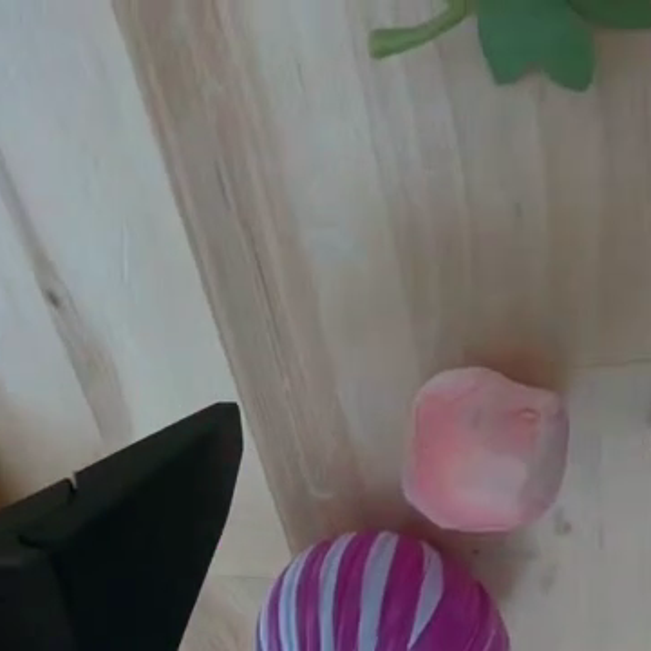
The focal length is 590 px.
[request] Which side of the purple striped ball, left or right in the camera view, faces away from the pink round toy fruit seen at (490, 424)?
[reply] Left
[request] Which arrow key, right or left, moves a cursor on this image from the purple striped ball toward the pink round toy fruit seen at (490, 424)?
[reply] Right
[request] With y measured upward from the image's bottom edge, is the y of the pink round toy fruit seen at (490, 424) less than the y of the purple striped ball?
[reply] No
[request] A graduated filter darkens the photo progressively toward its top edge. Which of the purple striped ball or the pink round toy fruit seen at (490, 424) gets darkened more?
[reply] The pink round toy fruit
